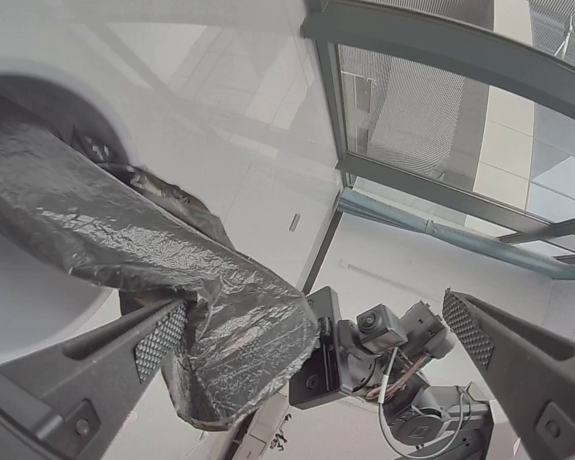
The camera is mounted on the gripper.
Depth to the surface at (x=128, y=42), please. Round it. The depth is 12 inches.
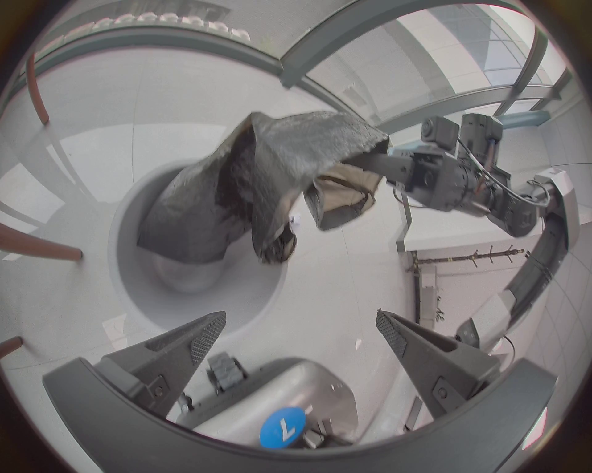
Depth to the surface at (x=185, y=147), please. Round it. The depth is 13 inches.
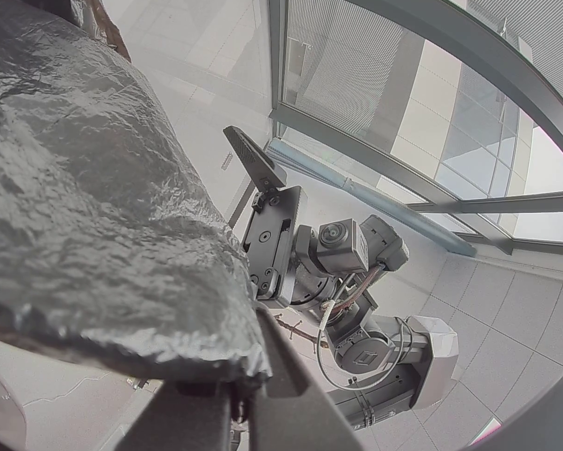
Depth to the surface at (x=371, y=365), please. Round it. The depth is 10 inches.
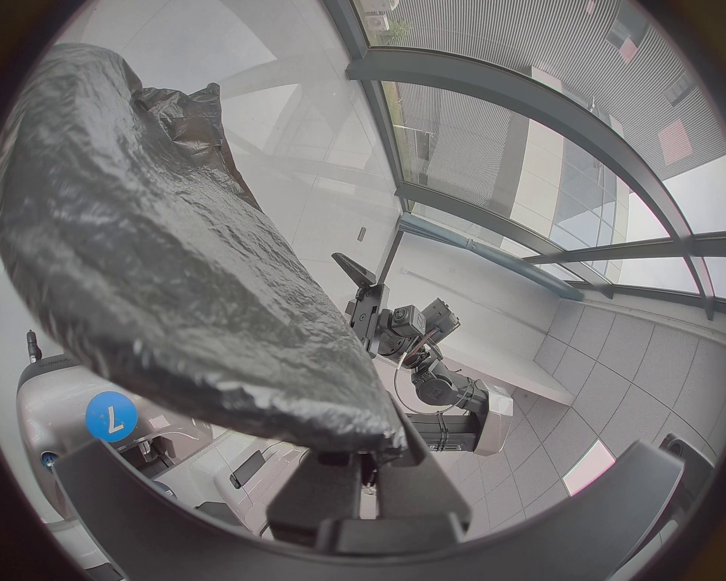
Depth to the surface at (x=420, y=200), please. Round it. The depth is 73 inches.
